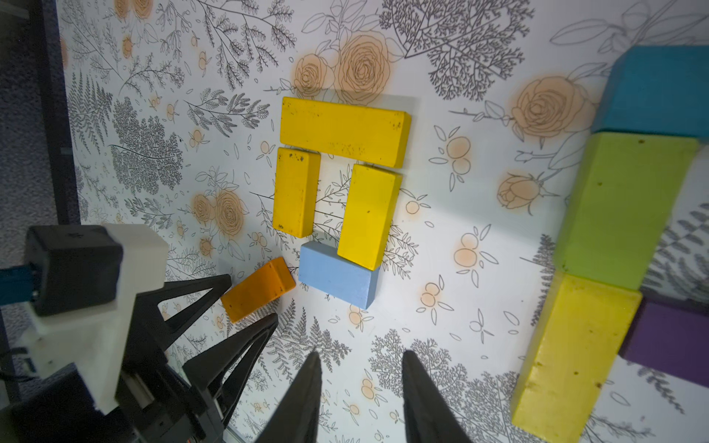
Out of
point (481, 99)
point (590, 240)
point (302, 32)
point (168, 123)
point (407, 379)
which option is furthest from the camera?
point (168, 123)

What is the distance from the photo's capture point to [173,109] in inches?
10.00

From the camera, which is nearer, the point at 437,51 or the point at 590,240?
the point at 590,240

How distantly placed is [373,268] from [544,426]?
0.12 metres

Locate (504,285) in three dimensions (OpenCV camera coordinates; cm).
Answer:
(8.5, 3.3, 14.4)

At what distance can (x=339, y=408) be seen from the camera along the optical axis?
8.57 inches

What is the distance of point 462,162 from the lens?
0.14 metres

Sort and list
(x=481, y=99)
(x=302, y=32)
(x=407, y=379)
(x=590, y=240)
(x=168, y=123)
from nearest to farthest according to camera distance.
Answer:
(x=407, y=379), (x=590, y=240), (x=481, y=99), (x=302, y=32), (x=168, y=123)

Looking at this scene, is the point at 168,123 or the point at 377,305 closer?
the point at 377,305

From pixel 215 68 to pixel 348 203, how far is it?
17.4 cm

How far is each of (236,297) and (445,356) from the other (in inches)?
7.30

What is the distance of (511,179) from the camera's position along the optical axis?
134 millimetres

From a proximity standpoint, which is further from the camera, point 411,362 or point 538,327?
point 538,327

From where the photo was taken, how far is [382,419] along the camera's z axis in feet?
0.65

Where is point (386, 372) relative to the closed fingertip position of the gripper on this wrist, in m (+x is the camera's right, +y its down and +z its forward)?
(0.021, 0.055, 0.095)

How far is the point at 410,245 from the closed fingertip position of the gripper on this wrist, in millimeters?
86

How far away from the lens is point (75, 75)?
1.100ft

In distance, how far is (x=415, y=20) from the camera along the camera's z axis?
0.14m

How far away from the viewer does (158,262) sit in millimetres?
134

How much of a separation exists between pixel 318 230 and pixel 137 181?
27.4 cm

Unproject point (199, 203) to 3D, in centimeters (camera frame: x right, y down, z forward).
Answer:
(-16.6, -1.9, 26.0)

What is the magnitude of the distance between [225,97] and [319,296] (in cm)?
18.2

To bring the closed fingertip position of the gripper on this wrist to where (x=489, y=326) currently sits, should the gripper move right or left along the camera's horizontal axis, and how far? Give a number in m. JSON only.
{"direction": "right", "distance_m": 0.080}

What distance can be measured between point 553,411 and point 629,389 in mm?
38

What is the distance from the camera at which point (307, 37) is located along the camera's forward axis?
17.4 cm

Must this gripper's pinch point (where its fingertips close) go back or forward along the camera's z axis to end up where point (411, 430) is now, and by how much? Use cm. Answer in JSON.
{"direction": "back", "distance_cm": 1.7}

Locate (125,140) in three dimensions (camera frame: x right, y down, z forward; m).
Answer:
(-0.287, -0.095, 0.306)
